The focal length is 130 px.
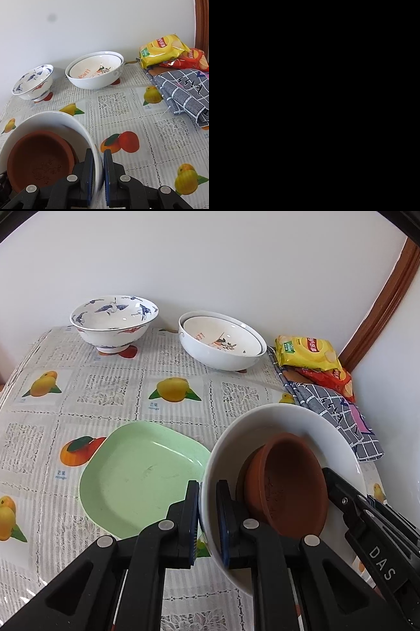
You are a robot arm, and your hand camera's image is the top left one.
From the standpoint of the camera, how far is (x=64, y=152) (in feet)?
0.355

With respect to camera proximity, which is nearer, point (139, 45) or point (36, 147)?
point (36, 147)

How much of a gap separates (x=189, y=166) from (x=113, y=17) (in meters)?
0.521

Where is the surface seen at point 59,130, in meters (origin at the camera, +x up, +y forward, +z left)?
(-0.026, 0.127, 0.046)

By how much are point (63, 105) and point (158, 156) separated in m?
0.305

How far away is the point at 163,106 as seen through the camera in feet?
1.060

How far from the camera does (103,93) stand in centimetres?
39.4

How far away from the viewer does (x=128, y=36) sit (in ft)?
1.566

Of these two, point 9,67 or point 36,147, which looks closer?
point 36,147

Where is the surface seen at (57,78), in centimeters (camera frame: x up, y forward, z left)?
(11.7, 54.2, 20.1)

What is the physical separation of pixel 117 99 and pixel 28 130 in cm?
26.6

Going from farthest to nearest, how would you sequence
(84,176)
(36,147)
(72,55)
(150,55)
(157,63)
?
(72,55) > (157,63) > (150,55) > (36,147) > (84,176)

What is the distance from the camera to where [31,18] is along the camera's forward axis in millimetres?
368

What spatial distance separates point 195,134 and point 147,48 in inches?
12.78

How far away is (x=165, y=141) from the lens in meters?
0.252

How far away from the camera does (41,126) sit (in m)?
0.131

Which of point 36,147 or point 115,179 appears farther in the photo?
point 36,147

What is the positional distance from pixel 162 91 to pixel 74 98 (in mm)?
260

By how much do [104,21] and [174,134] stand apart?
44.7 cm

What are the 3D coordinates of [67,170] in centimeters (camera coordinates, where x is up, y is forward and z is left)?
(-5.8, 10.3, 3.3)

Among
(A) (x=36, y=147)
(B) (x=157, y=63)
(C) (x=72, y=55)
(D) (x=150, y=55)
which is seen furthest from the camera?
(C) (x=72, y=55)

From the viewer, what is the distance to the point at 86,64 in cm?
48.6

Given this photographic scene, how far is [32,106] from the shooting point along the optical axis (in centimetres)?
43.4
